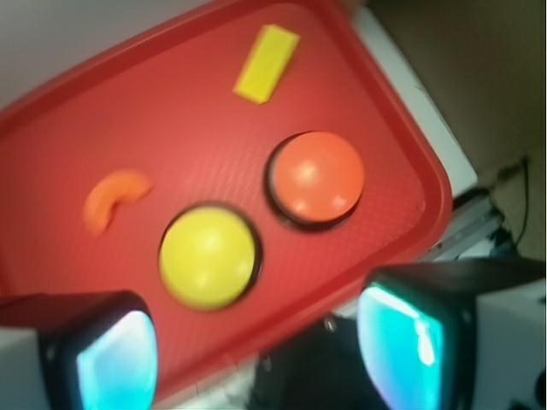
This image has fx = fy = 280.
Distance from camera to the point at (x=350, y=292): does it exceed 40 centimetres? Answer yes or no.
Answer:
no
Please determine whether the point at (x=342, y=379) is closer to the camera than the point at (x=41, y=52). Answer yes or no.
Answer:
yes
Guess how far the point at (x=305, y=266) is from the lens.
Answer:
24.6 centimetres
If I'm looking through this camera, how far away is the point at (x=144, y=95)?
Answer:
25.9 centimetres
